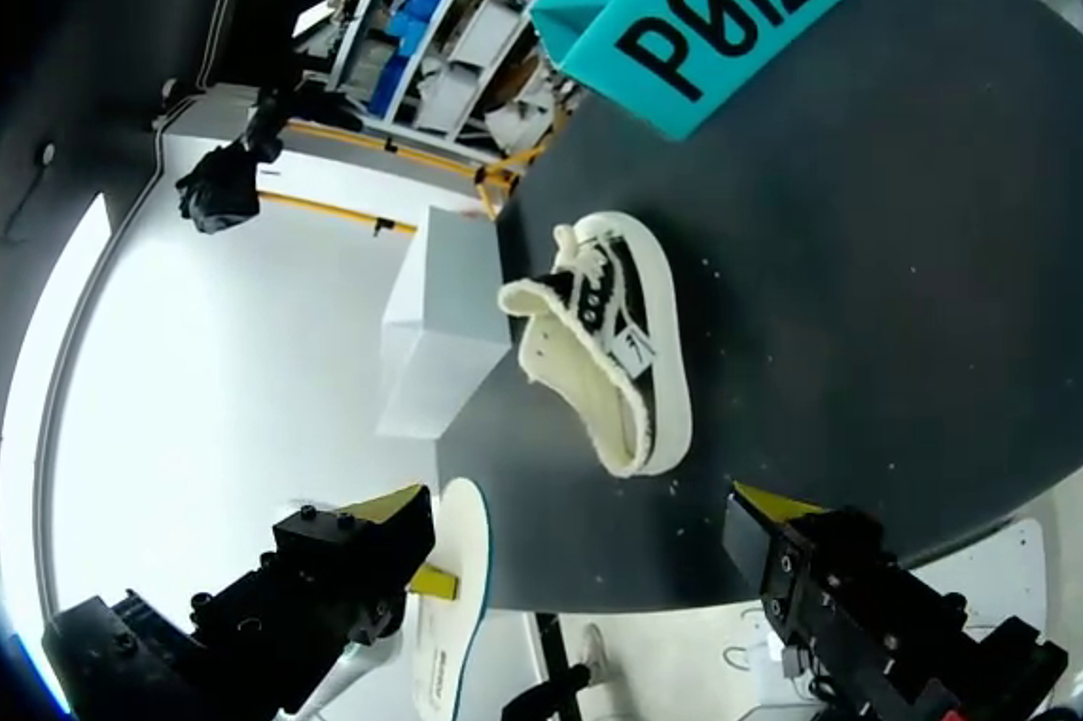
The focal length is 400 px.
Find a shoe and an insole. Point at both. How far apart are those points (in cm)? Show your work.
Shoe: at (608, 330), depth ~ 30.7 cm
Insole: at (447, 614), depth ~ 25.8 cm
Offset in the image plane ~ 26.0 cm
Depth offset = 30.7 - 25.8 = 4.9 cm
Distance = sqrt(offset in the image plane**2 + depth offset**2) = sqrt(26.0**2 + 4.9**2) = 26.5 cm
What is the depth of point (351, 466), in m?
1.38
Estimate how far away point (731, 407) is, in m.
0.29
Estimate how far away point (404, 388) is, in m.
0.63
